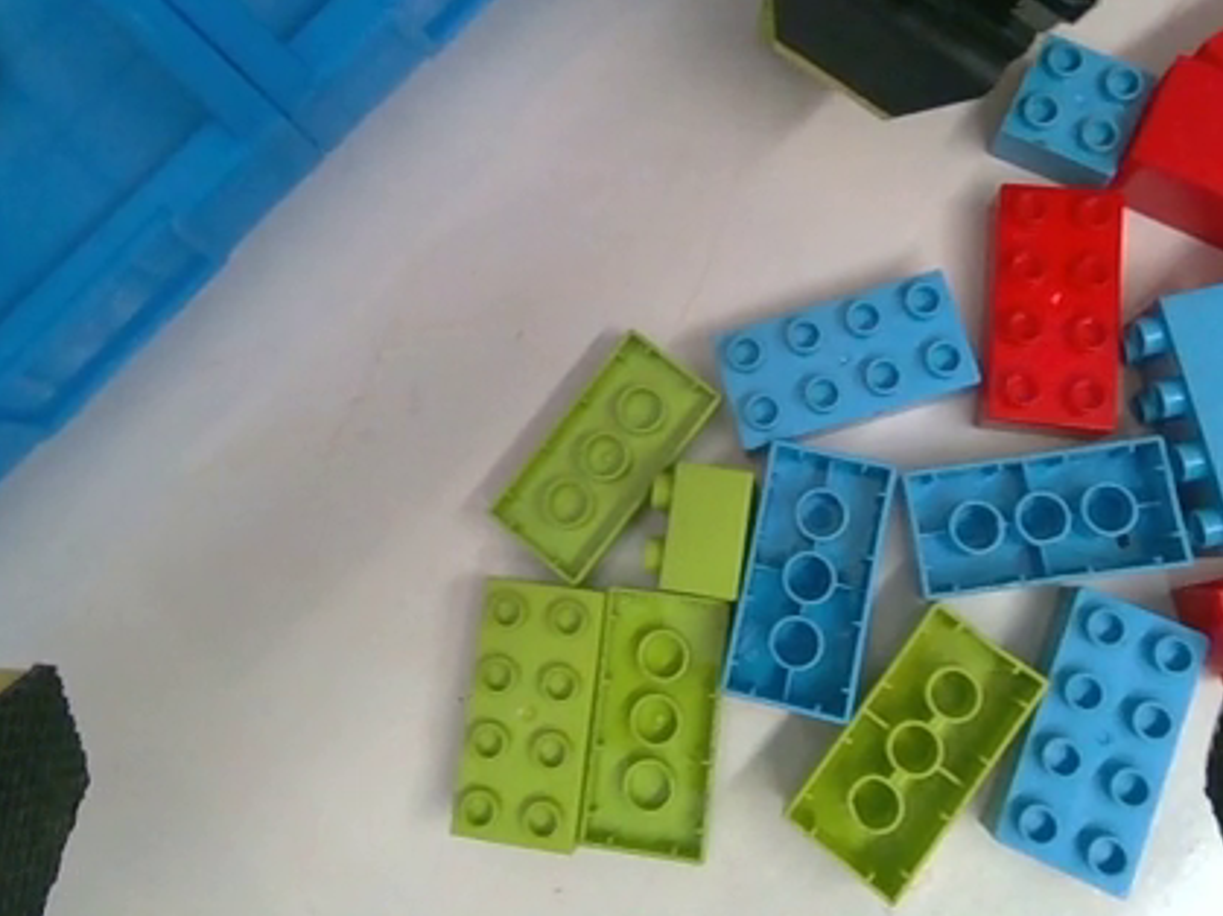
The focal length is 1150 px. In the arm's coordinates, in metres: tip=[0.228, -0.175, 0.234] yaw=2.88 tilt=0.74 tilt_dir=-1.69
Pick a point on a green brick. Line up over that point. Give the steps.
Green brick: pixel (950, 707)
Going straight down, the gripper lands at: (741, 665)
Offset right in the picture ≈ 0.049 m
Offset up in the picture ≈ -0.011 m
Picture right, in the arm's axes = (cos(yaw), sin(yaw)) = (cos(2.88), sin(2.88)) = (-0.966, 0.259)
Picture up, in the arm's axes = (-sin(yaw), cos(yaw)) = (-0.259, -0.966)
Move = offset right · picture right + offset up · picture up = 0.049 · (-0.966, 0.259) + (-0.011) · (-0.259, -0.966) = (-0.044, 0.023) m
Goal = tip + move = (0.228, -0.175) + (-0.044, 0.023) = (0.184, -0.152) m
Length of the move = √((-0.044)² + 0.023²) = 0.050 m
Lined up already (within 0.02 m)? 0.050 ≥ 0.02, so no
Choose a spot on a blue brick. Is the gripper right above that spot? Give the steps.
Blue brick: pixel (1078, 797)
Going straight down, the gripper lands at: (741, 665)
Offset right in the picture ≈ 0.077 m
Offset up in the picture ≈ -0.030 m
Picture right, in the arm's axes = (cos(yaw), sin(yaw)) = (cos(2.88), sin(2.88)) = (-0.966, 0.259)
Picture up, in the arm's axes = (-sin(yaw), cos(yaw)) = (-0.259, -0.966)
Move = offset right · picture right + offset up · picture up = 0.077 · (-0.966, 0.259) + (-0.030) · (-0.259, -0.966) = (-0.067, 0.049) m
Goal = tip + move = (0.228, -0.175) + (-0.067, 0.049) = (0.161, -0.126) m
Length of the move = √((-0.067)² + 0.049²) = 0.083 m
Lined up (within 0.02 m)? 0.083 ≥ 0.02, so no
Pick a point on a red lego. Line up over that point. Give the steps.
Red lego: pixel (1055, 366)
Going straight down, the gripper lands at: (741, 665)
Offset right in the picture ≈ 0.082 m
Offset up in the picture ≈ 0.072 m
Picture right, in the arm's axes = (cos(yaw), sin(yaw)) = (cos(2.88), sin(2.88)) = (-0.966, 0.259)
Picture up, in the arm's axes = (-sin(yaw), cos(yaw)) = (-0.259, -0.966)
Move = offset right · picture right + offset up · picture up = 0.082 · (-0.966, 0.259) + 0.072 · (-0.259, -0.966) = (-0.098, -0.048) m
Goal = tip + move = (0.228, -0.175) + (-0.098, -0.048) = (0.130, -0.223) m
Length of the move = √((-0.098)² + (-0.048)²) = 0.109 m
Lined up already (within 0.02 m)? 0.109 ≥ 0.02, so no
